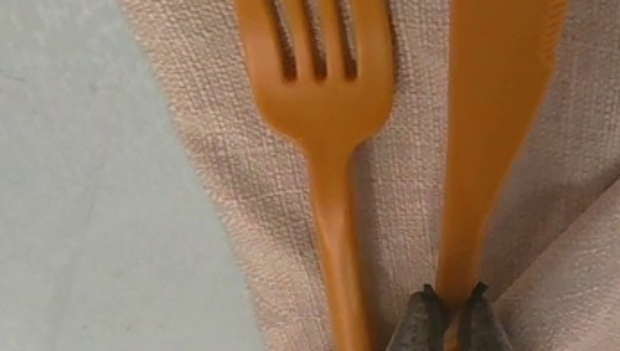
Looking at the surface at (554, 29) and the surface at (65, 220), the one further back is the surface at (65, 220).
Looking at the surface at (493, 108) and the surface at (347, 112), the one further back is the surface at (347, 112).
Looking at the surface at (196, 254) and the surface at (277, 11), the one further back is the surface at (196, 254).
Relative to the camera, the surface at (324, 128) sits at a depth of 13.0 centimetres.
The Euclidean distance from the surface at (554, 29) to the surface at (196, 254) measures 11.1 centimetres.
